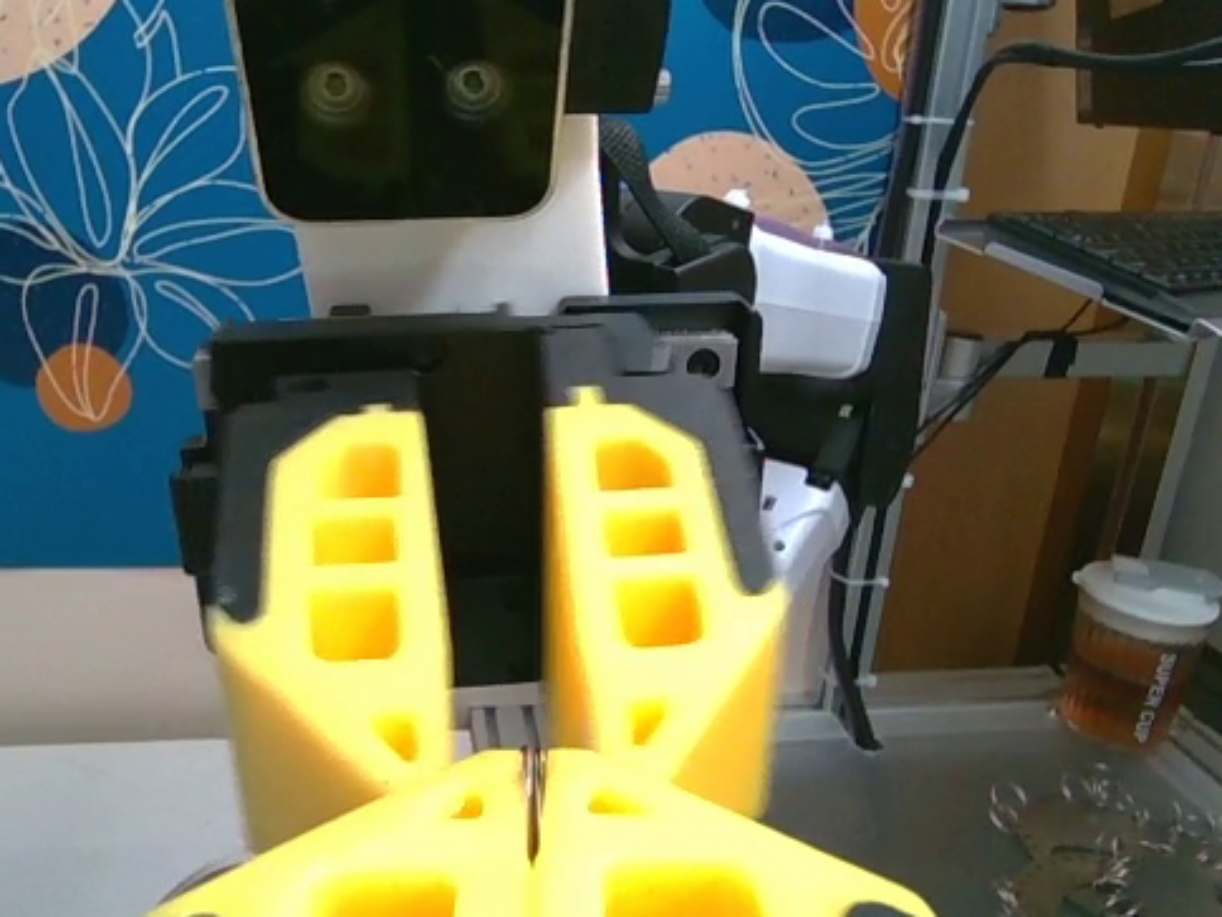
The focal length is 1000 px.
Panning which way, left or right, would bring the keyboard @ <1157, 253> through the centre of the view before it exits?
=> right
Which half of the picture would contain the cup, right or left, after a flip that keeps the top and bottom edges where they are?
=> left
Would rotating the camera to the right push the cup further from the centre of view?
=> no
